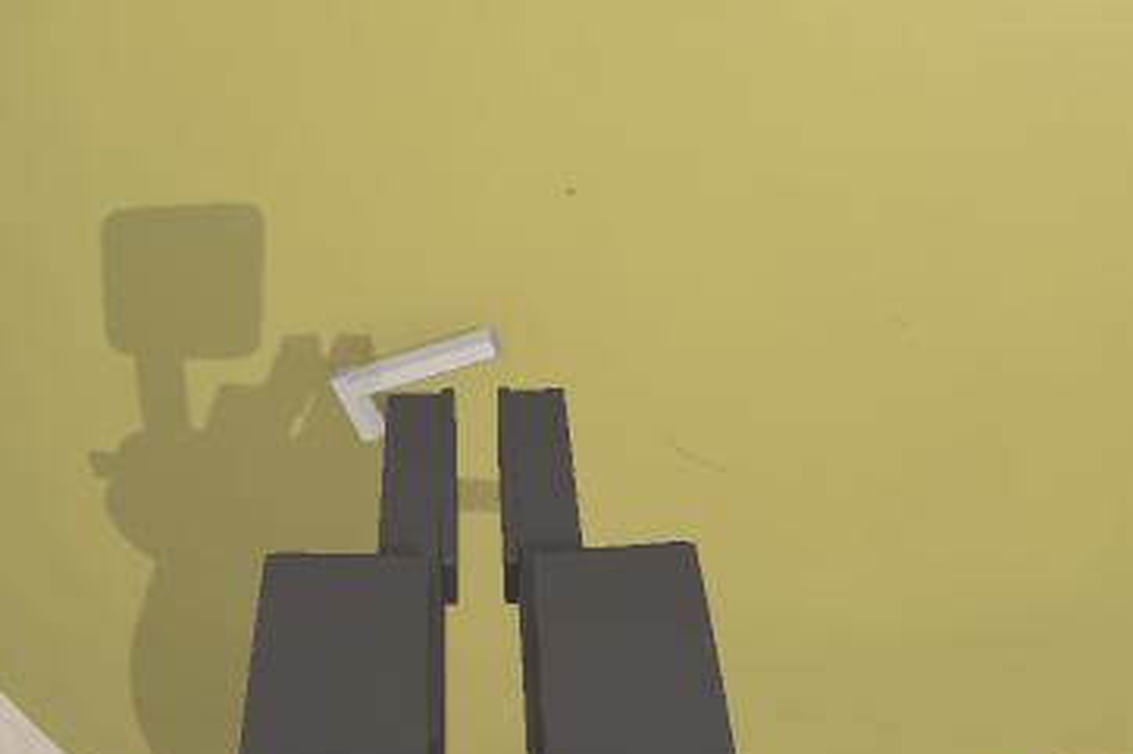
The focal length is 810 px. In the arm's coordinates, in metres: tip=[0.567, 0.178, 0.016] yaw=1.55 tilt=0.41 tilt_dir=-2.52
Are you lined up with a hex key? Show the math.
Hex key: at (408, 370)
Going straight down, the gripper lands at: (574, 196)
Offset right in the picture ≈ -0.041 m
Offset up in the picture ≈ -0.046 m
Picture right, in the arm's axes = (cos(yaw), sin(yaw)) = (cos(1.55), sin(1.55)) = (0.021, 1.000)
Picture up, in the arm's axes = (-sin(yaw), cos(yaw)) = (-1.000, 0.021)
Move = offset right * picture right + offset up * picture up = -0.041 * (0.021, 1.000) + (-0.046) * (-1.000, 0.021) = (0.045, -0.042) m
Goal = tip + move = (0.567, 0.178) + (0.045, -0.042) = (0.612, 0.136) m
Length of the move = sqrt(0.045^2 + (-0.042)^2) = 0.062 m
Lined up (within 0.02 m)? 0.062 >= 0.02, so no
